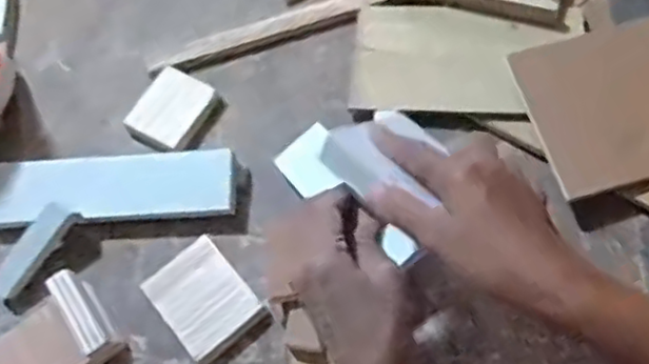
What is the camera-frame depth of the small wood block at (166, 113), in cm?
59.6
